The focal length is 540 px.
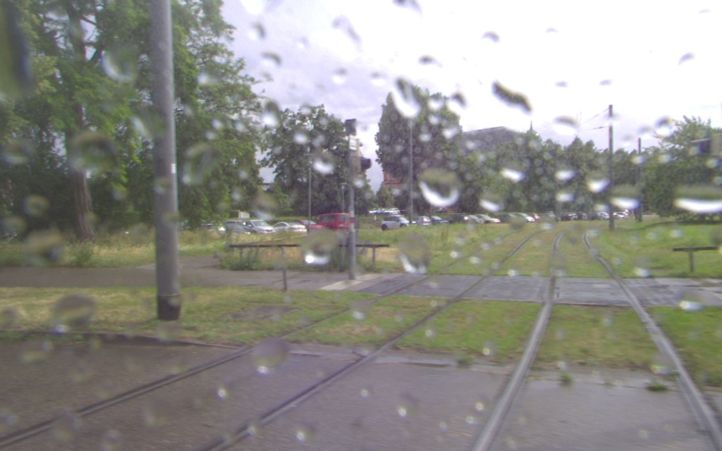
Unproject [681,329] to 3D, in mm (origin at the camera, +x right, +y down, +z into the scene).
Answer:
(4238, 1319, 7153)

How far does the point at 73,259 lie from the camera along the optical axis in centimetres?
1725

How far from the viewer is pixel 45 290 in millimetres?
11659

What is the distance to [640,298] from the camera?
10135 millimetres

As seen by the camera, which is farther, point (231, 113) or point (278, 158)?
point (278, 158)

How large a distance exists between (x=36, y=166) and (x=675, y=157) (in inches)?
1757

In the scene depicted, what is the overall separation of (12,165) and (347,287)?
21576 mm

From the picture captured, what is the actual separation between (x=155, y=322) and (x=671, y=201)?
45.7 metres

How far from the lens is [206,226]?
29.1m

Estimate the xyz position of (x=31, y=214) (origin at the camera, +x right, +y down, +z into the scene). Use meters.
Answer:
(-15.78, -0.50, 26.02)

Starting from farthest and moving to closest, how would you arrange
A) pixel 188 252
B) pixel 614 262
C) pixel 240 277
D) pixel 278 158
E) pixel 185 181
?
pixel 278 158 > pixel 185 181 > pixel 188 252 > pixel 614 262 > pixel 240 277

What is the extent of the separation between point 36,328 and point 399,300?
5906 millimetres

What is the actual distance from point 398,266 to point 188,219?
16.2 meters

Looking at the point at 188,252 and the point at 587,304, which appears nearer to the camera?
the point at 587,304

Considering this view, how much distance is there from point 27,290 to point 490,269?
11762 millimetres

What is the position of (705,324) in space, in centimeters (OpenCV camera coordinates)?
(472, 130, 743)

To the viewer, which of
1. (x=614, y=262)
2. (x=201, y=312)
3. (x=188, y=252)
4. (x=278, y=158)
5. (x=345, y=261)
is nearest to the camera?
(x=201, y=312)

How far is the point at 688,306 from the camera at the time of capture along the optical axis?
877cm

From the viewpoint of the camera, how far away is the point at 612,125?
38.7 meters

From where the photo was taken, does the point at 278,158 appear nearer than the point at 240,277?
No

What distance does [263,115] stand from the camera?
31345mm

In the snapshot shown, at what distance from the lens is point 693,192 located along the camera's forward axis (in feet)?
138

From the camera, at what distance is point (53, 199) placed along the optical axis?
28520 mm
